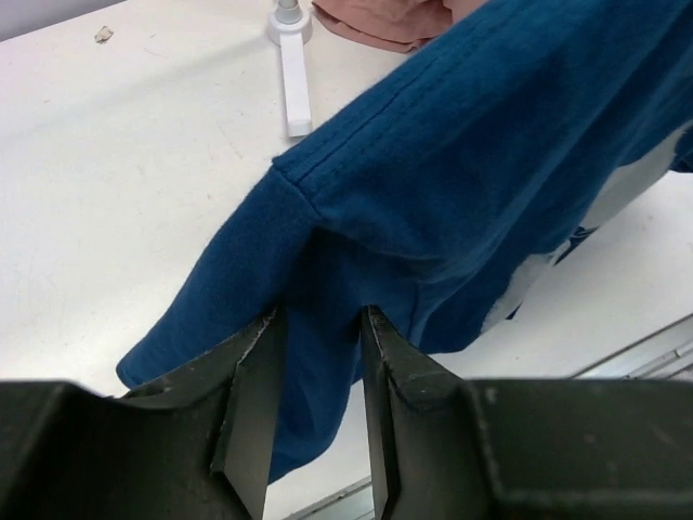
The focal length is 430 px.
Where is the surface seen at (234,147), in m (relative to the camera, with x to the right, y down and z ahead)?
(-0.127, -0.142, 0.517)

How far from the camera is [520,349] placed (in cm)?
43.1

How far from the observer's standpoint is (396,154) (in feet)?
0.373

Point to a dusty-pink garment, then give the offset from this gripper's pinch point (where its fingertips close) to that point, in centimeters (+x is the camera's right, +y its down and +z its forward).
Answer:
(379,16), offset (6.1, -34.9, 41.8)

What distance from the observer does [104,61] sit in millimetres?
567

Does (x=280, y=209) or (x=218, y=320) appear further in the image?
(x=218, y=320)

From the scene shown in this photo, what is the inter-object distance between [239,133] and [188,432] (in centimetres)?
51.6

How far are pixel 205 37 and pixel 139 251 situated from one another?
1.035 feet

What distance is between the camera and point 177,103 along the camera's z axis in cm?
54.2

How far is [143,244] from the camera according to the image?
47.9 centimetres

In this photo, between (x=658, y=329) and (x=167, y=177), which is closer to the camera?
(x=658, y=329)

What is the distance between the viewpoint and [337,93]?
54.0cm

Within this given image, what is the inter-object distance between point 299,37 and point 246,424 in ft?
1.862

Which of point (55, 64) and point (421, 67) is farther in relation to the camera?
point (55, 64)

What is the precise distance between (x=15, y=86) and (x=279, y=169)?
64.3 cm

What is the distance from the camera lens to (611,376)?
42.2 centimetres

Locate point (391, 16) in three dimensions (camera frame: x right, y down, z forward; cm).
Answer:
(7.1, -33.1, 56.6)

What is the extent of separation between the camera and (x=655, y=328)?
1.421 feet
